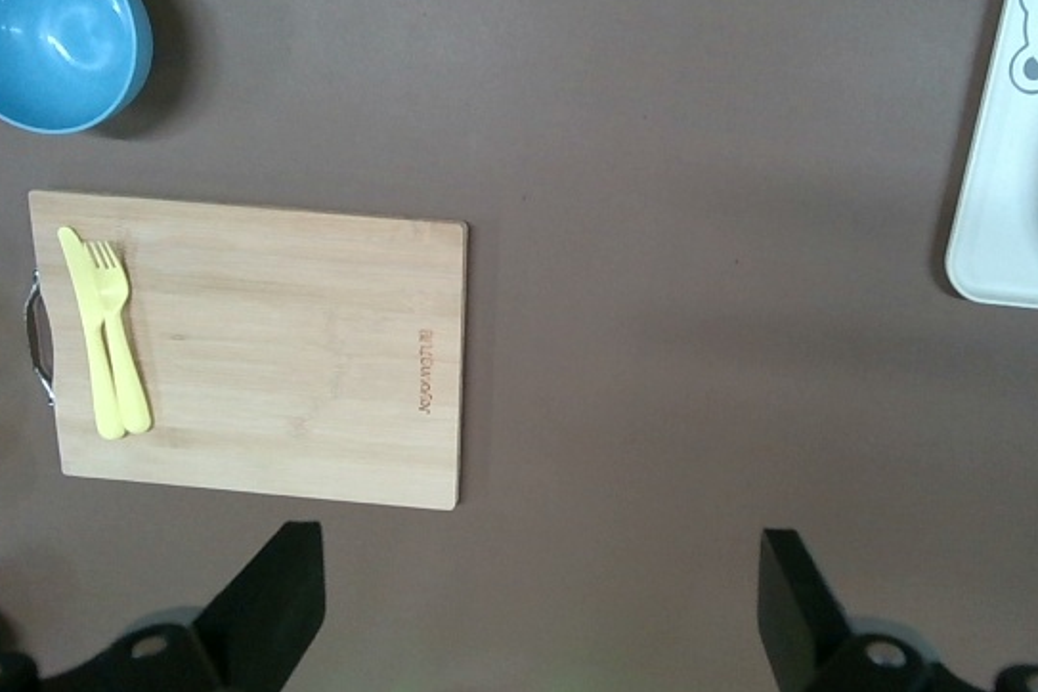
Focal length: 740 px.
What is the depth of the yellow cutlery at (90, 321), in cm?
59.0
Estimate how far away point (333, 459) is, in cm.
60.0
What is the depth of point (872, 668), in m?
0.104
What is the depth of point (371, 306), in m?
0.566
